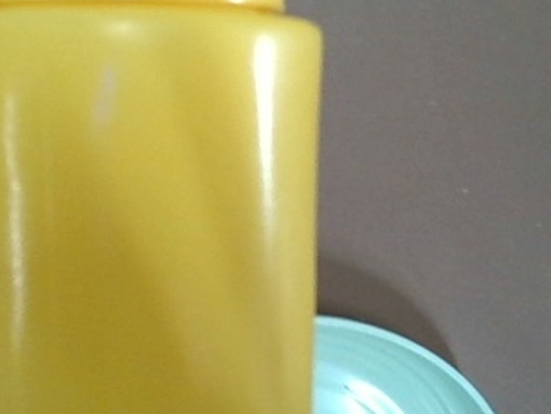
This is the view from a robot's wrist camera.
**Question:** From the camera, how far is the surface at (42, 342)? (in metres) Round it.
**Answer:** The surface at (42, 342) sits about 0.07 m away.

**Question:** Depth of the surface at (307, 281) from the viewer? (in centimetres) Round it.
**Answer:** 9 cm from the camera.

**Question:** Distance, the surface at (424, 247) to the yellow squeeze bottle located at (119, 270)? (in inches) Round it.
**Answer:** Looks like 9 in.

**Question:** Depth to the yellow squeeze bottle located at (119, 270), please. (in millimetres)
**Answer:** About 71 mm from the camera.

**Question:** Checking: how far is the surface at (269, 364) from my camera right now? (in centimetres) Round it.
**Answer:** 8 cm, roughly.

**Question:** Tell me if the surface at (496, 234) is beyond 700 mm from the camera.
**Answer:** No.

